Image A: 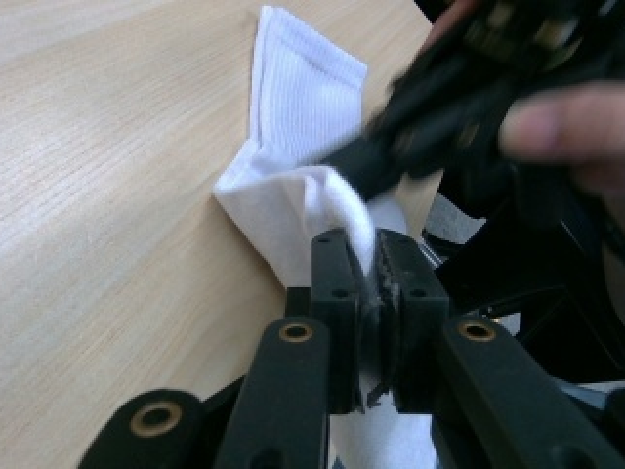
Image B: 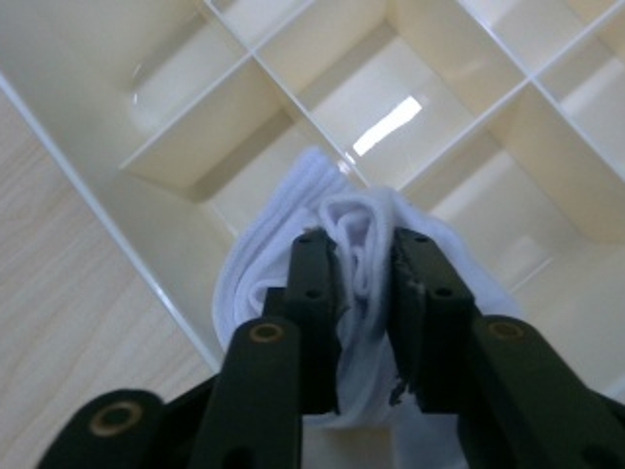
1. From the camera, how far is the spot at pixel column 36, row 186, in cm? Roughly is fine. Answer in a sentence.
The z-distance from the camera to the spot at pixel column 36, row 186 is 20 cm.
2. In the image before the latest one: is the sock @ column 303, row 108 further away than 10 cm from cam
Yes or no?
yes
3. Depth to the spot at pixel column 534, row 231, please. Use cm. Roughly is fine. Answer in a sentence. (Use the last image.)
The spot at pixel column 534, row 231 sits 17 cm from the camera.
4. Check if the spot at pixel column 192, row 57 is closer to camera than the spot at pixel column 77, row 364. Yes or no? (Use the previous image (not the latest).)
no
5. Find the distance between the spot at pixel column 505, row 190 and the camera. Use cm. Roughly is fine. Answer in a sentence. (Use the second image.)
Judging by eye, the spot at pixel column 505, row 190 is 17 cm from the camera.
